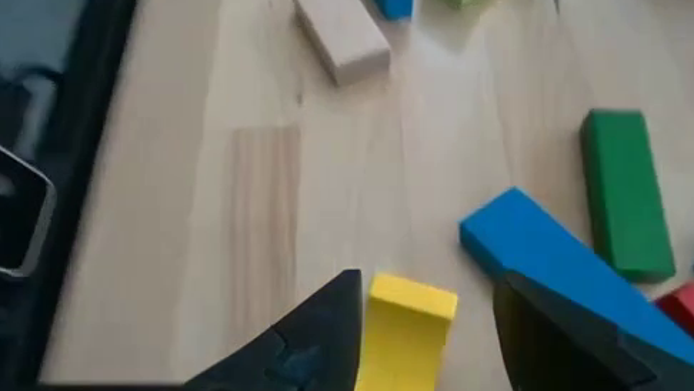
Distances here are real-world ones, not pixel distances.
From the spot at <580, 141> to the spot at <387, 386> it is fourteen centimetres.
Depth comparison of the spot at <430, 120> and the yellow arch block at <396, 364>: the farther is the spot at <430, 120>.
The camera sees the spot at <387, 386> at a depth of fifteen centimetres.
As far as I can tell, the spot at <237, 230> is twenty centimetres from the camera.
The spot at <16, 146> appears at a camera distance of twenty-one centimetres.
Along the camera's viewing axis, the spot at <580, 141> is twenty-one centimetres out.
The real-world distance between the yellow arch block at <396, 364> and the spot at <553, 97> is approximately fifteen centimetres.
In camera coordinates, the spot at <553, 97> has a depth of twenty-two centimetres.
